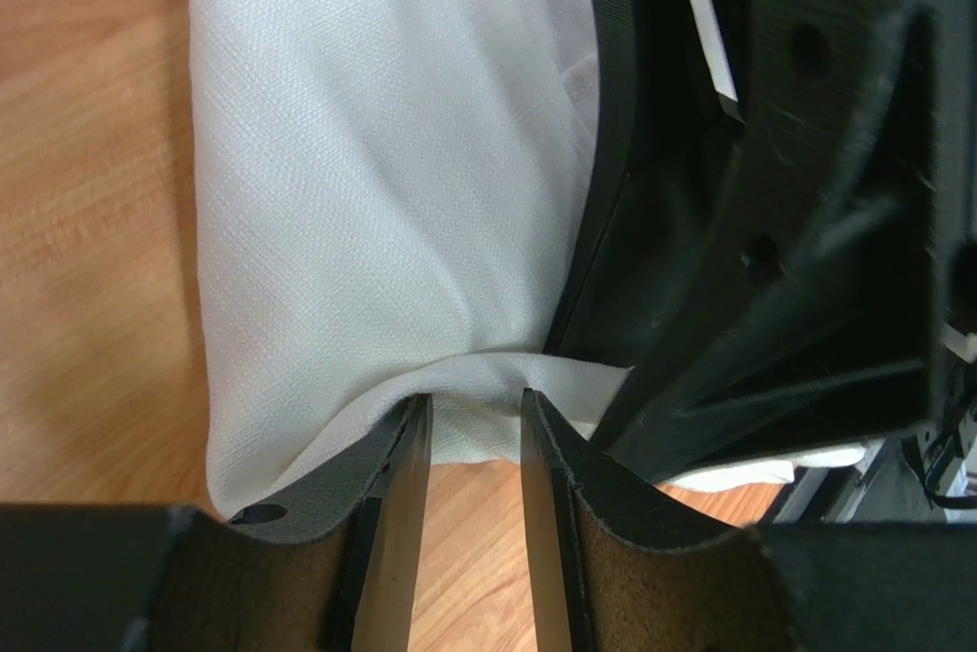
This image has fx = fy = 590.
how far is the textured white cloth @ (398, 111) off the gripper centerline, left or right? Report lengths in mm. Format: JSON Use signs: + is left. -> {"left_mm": 19}
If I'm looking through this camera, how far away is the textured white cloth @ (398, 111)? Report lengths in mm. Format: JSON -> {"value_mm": 141}
